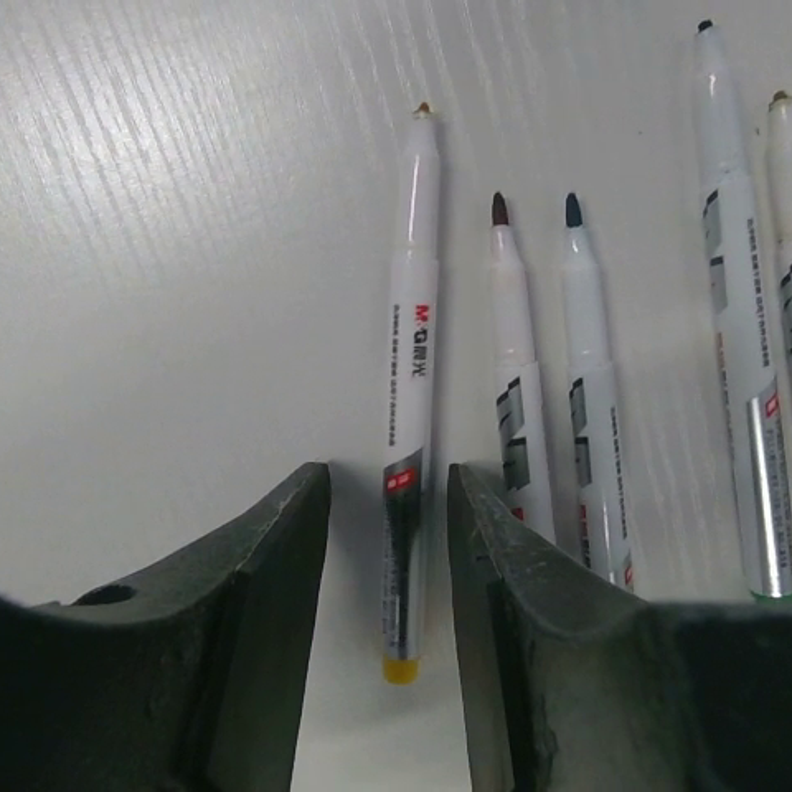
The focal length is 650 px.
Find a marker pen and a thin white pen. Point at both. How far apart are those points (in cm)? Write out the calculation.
Marker pen: at (416, 268), depth ≈ 13.9 cm
Thin white pen: at (518, 405), depth ≈ 14.0 cm
Gap across the image ≈ 3.7 cm
Depth gap = 14.0 − 13.9 = 0.1 cm
Distance = √(gap across the image² + depth gap²) = √(3.7² + 0.1²) = 3.7 cm
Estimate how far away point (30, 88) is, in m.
0.134
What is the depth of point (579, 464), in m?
0.143
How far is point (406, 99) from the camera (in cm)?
13.3
